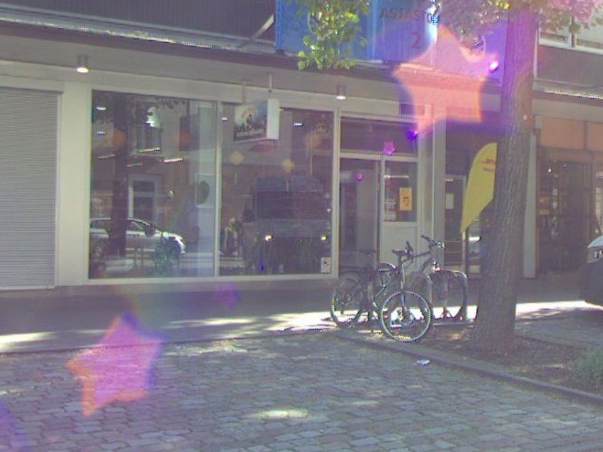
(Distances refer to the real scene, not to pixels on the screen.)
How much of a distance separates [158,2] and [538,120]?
8.85 m

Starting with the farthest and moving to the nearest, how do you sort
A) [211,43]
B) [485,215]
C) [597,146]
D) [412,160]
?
1. [597,146]
2. [412,160]
3. [211,43]
4. [485,215]

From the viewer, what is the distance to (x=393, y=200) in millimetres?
17561

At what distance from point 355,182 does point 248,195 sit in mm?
5866

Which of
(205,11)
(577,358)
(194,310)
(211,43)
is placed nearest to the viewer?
(577,358)

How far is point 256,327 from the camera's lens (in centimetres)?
1044

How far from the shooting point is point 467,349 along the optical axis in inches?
359

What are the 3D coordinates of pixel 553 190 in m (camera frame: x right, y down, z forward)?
(5.76, -0.79, 20.39)

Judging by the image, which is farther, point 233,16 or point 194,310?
point 233,16

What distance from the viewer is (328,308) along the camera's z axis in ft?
37.5

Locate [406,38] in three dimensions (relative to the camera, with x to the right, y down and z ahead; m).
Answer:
(1.72, -2.95, 14.66)

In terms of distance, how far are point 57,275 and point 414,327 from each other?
605 cm

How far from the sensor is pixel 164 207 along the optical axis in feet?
49.4

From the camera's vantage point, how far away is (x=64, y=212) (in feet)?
45.4

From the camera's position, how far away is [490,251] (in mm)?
9926

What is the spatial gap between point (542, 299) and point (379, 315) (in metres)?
4.01

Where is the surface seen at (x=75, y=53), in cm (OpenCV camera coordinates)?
(-320, -236, 1278)

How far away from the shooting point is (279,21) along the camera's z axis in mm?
13251

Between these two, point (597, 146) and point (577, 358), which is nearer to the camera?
point (577, 358)

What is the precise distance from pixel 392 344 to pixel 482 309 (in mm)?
1121

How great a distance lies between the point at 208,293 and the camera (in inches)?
533

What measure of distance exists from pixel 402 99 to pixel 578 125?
4935 mm

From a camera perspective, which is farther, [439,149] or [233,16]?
[439,149]
